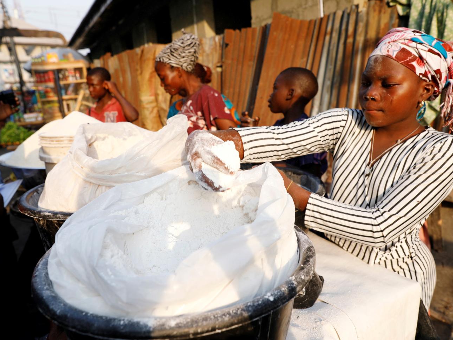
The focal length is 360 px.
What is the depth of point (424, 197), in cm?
94.7
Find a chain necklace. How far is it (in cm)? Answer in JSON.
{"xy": [388, 149], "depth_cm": 113.3}
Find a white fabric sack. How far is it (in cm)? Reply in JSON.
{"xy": [195, 273], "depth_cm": 60.4}
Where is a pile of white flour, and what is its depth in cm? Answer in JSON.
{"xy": [178, 226], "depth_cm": 78.9}
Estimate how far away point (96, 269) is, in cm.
60.6
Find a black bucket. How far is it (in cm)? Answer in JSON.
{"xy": [42, 216], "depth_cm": 96.5}
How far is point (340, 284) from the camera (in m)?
0.993
